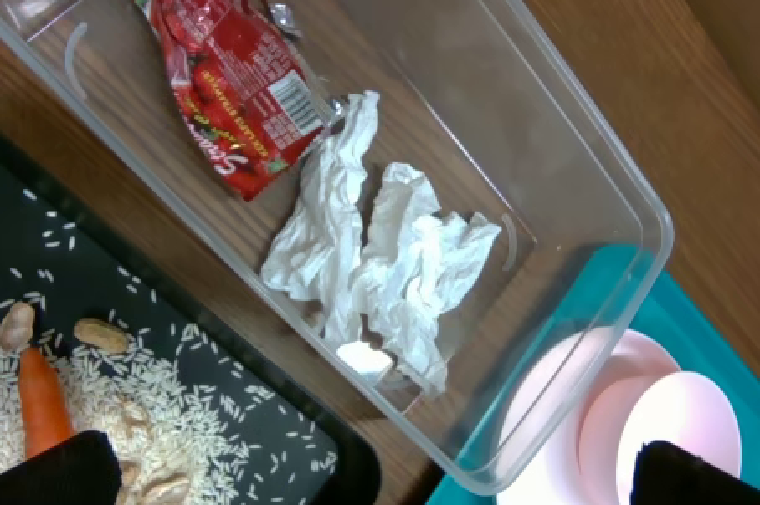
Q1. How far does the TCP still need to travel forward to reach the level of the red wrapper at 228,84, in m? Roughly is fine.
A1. 0.22 meters in the pointing direction.

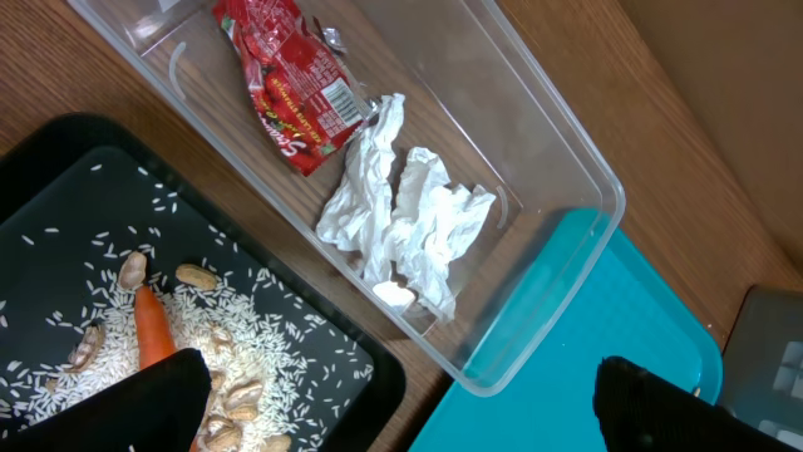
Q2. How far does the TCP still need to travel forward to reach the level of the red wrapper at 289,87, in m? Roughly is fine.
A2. 0.22 meters in the pointing direction.

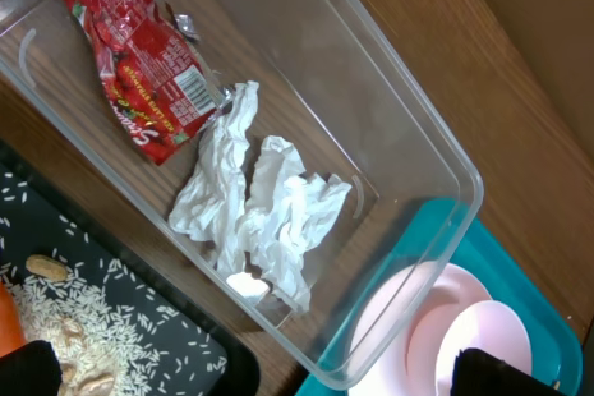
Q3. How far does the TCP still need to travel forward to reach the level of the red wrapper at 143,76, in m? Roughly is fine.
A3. 0.22 meters in the pointing direction.

